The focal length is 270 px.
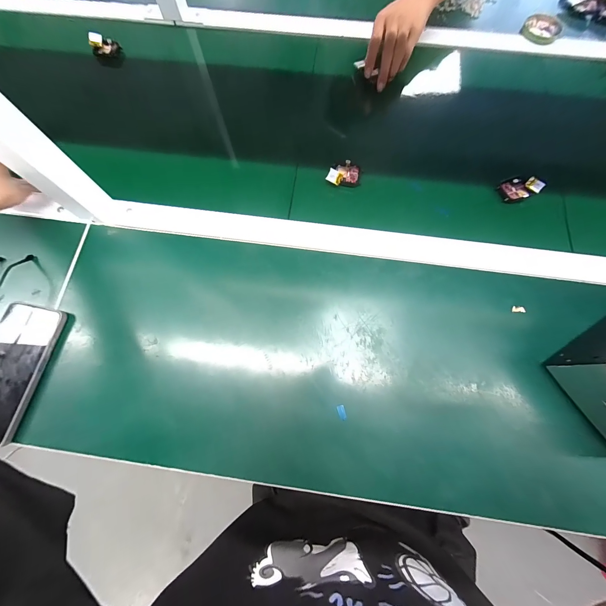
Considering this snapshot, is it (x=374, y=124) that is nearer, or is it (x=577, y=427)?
(x=577, y=427)

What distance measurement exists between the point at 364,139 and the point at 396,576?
4.098 feet

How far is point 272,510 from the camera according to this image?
379 millimetres

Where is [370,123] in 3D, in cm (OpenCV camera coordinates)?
(26.0, -69.1, 105.1)

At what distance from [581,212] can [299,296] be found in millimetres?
1038

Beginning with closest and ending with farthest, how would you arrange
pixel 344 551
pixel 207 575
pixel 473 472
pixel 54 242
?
pixel 207 575 → pixel 344 551 → pixel 473 472 → pixel 54 242

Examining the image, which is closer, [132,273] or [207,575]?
[207,575]

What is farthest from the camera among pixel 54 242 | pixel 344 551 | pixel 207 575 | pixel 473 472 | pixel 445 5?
pixel 445 5

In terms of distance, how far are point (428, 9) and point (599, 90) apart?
0.404 m

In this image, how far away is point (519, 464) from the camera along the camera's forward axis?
0.328 meters

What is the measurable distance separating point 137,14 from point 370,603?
3.049 ft

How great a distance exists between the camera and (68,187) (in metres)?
0.337

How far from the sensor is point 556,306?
36.5 cm

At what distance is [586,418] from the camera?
0.334 metres

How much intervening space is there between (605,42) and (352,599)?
38.05 inches

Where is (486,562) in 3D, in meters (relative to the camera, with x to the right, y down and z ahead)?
(0.747, 1.057, 1.112)

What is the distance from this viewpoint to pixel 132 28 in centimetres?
50.2

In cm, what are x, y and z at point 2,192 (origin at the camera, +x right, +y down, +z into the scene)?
(-37.3, -13.7, 33.9)

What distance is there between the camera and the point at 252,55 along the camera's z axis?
620mm

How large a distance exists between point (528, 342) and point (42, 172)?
0.630m

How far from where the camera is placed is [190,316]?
0.571 m

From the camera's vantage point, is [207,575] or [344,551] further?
[344,551]

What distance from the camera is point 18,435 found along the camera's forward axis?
33.2 cm
